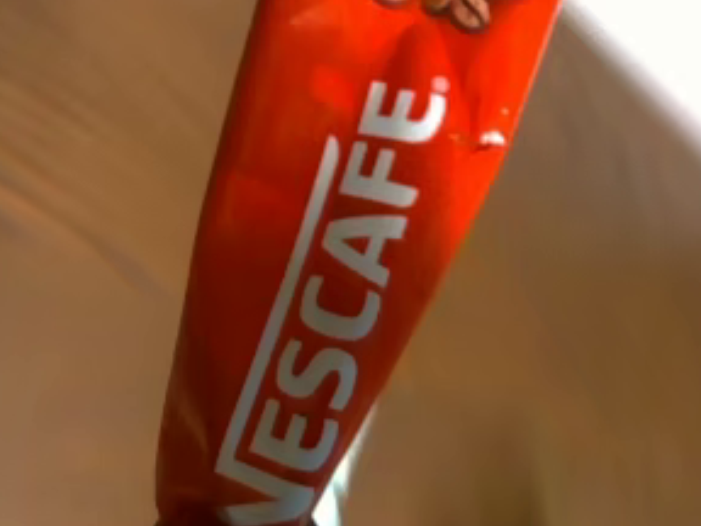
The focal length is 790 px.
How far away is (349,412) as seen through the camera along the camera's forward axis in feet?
0.25

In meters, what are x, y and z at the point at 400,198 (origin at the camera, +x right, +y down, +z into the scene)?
(0.004, -0.006, 0.074)

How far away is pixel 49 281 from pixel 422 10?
36.5cm

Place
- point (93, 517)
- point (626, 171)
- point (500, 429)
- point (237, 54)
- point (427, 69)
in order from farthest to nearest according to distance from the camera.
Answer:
point (626, 171), point (500, 429), point (237, 54), point (93, 517), point (427, 69)

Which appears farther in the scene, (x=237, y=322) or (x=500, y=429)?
(x=500, y=429)

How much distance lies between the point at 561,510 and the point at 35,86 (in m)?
0.60

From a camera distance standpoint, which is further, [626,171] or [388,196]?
[626,171]

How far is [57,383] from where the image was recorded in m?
0.40

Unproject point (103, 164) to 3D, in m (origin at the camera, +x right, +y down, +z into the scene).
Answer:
(-0.134, -0.054, 0.415)

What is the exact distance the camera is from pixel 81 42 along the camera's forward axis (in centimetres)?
40.3

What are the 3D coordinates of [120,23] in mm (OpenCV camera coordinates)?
(-126, -131, 418)

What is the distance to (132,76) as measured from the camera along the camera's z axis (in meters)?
0.43

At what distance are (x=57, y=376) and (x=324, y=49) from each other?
37.2cm

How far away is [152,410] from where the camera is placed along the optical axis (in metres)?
0.44

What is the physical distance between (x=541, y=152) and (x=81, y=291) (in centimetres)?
43.7

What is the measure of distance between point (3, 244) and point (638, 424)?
68.3 cm

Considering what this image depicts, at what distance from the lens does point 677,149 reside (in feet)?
2.88

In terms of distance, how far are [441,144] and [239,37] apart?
42.8 centimetres

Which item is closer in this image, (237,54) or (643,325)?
(237,54)

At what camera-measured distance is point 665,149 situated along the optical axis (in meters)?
0.86

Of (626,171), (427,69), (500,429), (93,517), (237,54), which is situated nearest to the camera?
(427,69)

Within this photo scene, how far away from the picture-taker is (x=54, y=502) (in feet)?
1.32

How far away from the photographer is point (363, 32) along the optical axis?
7.1 cm
